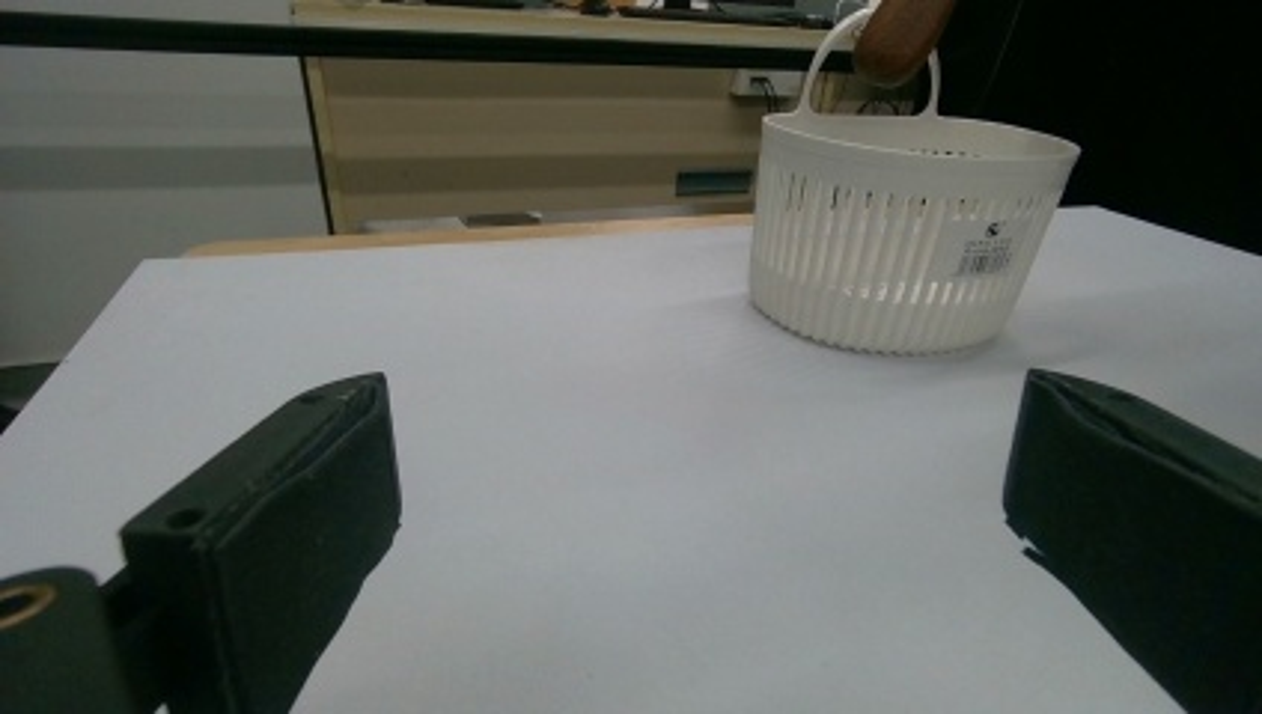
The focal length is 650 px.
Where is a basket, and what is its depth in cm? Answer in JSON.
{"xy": [906, 200], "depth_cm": 28.8}
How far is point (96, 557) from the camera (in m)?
0.188
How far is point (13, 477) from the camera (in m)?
0.217
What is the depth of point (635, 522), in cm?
21.4
